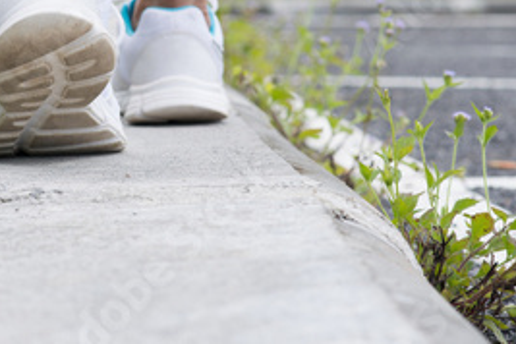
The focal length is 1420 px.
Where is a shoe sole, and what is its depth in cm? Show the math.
Pixel: (49, 87)
Endpoints: (37, 153), (62, 12)
Span in pixels = sqrt((62 - 37)**2 + (153 - 12)**2) = 143 px
True span ~ 9.9 cm
Distance = focal length * true span / span in pixels = 1420 * 9.9 / 143 = 98.3 cm
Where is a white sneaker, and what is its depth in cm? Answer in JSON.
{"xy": [47, 49], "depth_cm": 95.9}
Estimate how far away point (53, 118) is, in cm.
101.7
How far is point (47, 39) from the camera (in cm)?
95.4
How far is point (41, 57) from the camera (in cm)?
96.2
